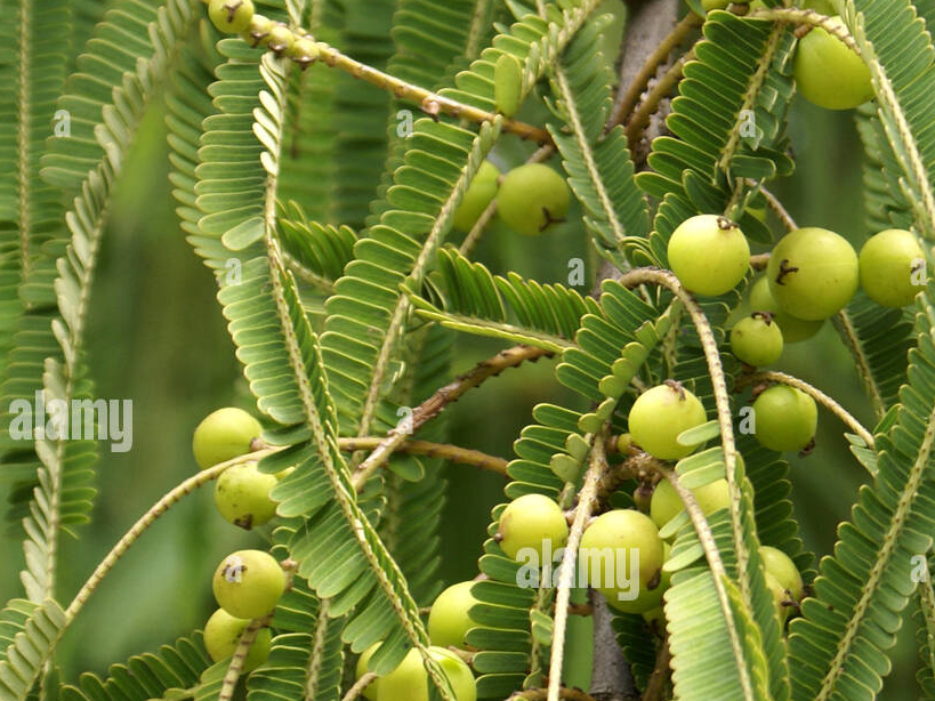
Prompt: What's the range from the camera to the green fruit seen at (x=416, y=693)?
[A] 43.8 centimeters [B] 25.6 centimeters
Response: A

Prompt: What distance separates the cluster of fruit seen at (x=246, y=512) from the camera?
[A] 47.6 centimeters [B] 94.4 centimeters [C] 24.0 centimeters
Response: A

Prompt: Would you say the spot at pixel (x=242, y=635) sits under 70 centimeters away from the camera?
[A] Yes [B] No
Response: A

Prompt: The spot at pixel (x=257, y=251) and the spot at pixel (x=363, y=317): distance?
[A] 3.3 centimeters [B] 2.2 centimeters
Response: A

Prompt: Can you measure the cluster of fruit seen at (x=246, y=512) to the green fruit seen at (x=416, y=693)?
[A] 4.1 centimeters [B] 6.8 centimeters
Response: B

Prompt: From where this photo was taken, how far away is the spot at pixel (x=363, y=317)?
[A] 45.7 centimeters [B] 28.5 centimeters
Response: A

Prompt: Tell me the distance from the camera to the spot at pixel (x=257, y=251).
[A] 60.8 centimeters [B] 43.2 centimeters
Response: B

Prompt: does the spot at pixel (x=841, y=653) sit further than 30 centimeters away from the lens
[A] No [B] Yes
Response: B

